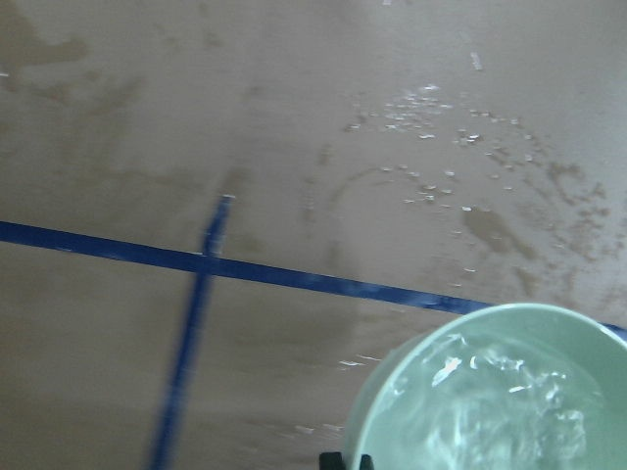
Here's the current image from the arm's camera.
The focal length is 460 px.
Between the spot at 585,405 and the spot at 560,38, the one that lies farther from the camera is the spot at 560,38.
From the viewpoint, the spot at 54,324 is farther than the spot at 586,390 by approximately 31 mm.
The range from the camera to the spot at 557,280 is 318 mm.
